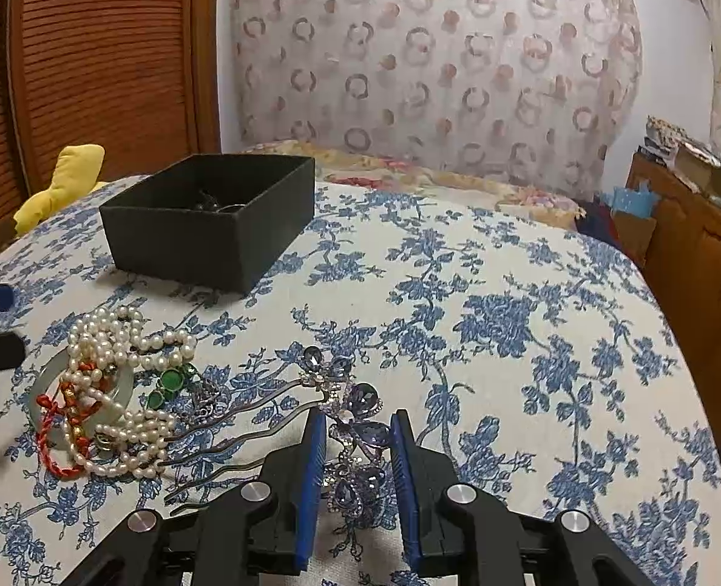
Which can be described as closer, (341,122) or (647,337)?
(647,337)

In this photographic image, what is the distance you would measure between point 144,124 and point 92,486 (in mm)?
1227

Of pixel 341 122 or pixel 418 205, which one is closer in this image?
pixel 418 205

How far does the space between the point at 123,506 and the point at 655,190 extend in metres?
2.104

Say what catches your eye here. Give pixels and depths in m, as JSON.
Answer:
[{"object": "patterned curtain", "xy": [421, 53], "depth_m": 1.700}]

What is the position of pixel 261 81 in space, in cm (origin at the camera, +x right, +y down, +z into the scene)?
(-59.3, -130.6, 196.7)

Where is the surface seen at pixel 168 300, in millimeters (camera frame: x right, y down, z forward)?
(-129, 3, 228)

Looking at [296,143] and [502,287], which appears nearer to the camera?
[502,287]

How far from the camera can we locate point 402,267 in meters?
0.269

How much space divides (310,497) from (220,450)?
85 mm

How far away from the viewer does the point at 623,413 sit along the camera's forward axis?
0.163 meters

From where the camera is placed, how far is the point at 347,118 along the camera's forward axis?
6.560 ft

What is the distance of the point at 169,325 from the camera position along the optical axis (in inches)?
8.17

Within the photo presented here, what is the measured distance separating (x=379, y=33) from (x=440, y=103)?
1.726 ft

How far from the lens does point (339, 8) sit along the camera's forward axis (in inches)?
64.27

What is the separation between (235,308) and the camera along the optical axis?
22.3 cm

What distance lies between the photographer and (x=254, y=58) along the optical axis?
74.27 inches

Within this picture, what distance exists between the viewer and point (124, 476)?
125 mm
